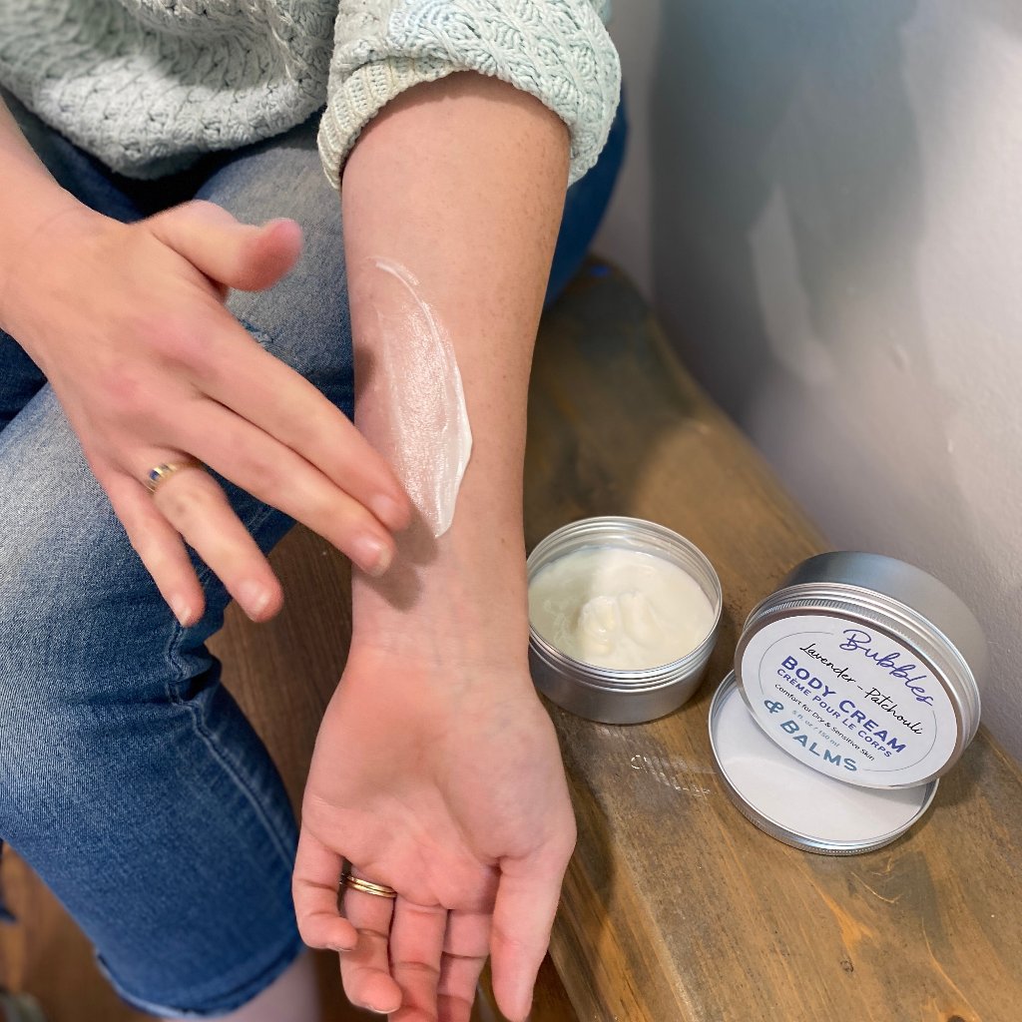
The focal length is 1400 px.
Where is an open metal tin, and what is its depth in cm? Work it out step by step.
Position in the image: (609, 682)
Endpoints: (613, 723), (634, 518)
Span in pixels = √((634 - 613)² + (723 - 518)²) = 206 px
Physical span ≈ 8.1 cm
Distance from the camera = focal length × physical span / span in pixels = 1400 × 8.1 / 206 = 55.0 cm
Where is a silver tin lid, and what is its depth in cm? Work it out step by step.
Position in the image: (863, 671)
Endpoints: (754, 611), (976, 728)
Span in pixels = √((976 - 754)² + (728 - 611)²) = 251 px
Physical span ≈ 8.9 cm
Distance from the camera = focal length × physical span / span in pixels = 1400 × 8.9 / 251 = 49.6 cm
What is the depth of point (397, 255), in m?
0.493
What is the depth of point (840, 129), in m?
0.617
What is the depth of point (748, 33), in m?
0.656
